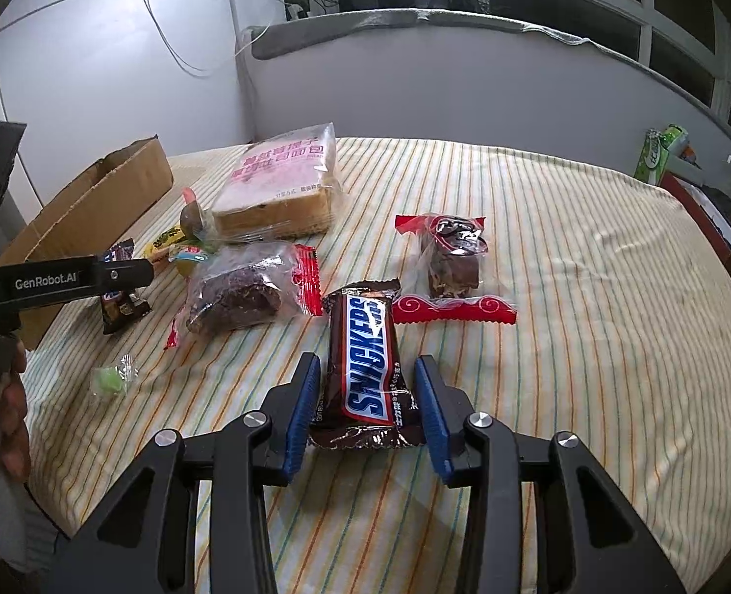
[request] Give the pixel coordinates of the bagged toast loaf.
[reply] (284,186)
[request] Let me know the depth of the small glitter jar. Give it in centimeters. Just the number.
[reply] Not in frame
